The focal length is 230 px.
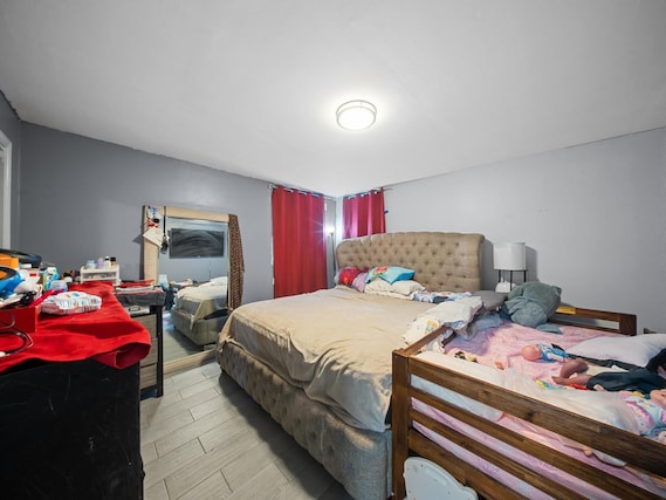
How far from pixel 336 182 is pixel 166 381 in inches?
124

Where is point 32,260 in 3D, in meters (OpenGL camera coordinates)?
(-1.96, -0.07, -1.53)

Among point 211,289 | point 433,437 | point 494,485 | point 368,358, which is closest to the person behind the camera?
point 494,485

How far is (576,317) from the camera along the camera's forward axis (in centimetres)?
234

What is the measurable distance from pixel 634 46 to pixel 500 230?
182 centimetres

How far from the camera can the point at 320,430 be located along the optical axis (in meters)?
1.40

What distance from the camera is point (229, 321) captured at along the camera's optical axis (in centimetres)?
244

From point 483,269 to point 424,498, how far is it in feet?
8.51

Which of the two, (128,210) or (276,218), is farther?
(276,218)

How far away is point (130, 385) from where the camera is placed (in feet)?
2.41

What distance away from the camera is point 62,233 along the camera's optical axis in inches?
84.5

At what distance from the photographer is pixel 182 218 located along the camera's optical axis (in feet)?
9.09

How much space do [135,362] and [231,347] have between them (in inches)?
69.5

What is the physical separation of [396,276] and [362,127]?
1.91m

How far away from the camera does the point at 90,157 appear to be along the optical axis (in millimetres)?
2277

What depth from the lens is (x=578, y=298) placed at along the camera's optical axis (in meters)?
2.39

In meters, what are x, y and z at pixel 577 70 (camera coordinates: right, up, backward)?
(1.46, 1.07, -1.40)

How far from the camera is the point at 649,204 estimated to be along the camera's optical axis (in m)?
2.05

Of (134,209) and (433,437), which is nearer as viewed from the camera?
(433,437)

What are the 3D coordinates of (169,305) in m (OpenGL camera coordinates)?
(-1.87, -0.63, -2.68)

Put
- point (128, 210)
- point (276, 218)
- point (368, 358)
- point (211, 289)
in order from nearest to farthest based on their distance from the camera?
point (368, 358), point (128, 210), point (211, 289), point (276, 218)

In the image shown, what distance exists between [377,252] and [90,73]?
3.31 meters

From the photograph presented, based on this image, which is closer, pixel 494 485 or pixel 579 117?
pixel 494 485
